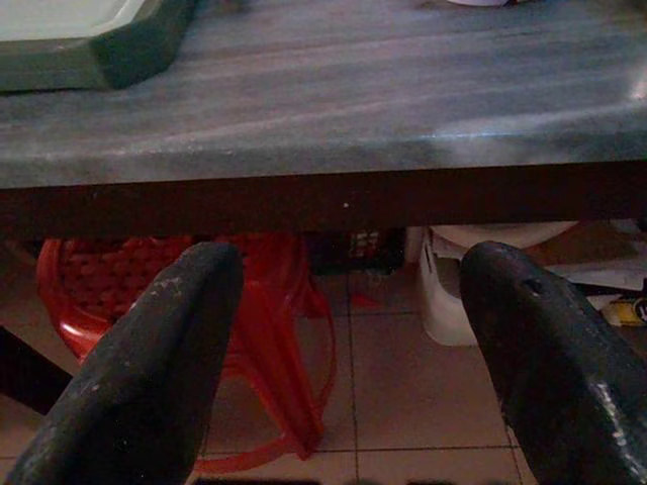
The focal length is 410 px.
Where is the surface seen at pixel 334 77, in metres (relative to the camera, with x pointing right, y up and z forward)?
(0.004, 0.082, 0.201)

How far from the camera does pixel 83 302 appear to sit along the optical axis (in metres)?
0.432

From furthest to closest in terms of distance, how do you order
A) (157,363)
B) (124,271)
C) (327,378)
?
1. (327,378)
2. (124,271)
3. (157,363)

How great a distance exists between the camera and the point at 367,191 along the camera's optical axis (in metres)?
0.192

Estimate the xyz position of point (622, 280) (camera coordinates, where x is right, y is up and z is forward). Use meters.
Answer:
(0.506, -0.057, 0.702)

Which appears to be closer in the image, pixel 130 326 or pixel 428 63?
pixel 130 326

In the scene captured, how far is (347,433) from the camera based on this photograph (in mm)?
789

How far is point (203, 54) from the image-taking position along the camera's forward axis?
22.0cm

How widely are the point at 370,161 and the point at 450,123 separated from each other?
0.037 meters

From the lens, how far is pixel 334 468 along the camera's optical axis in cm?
75.6

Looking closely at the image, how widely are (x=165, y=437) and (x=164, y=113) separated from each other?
162mm

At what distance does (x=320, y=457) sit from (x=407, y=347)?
27.9 cm

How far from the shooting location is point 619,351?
6.3 centimetres

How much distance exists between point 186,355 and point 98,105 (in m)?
0.174

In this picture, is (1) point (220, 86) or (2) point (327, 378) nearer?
(1) point (220, 86)

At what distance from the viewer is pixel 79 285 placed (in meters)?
0.439

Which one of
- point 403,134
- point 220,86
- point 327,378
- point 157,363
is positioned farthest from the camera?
point 327,378

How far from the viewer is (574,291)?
0.074m

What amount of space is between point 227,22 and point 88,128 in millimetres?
109

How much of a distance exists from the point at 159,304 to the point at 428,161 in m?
0.139

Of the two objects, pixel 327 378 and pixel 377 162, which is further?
pixel 327 378

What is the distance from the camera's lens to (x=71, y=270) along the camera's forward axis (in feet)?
1.466

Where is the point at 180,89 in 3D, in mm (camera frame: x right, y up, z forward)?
(-71, 77, 201)
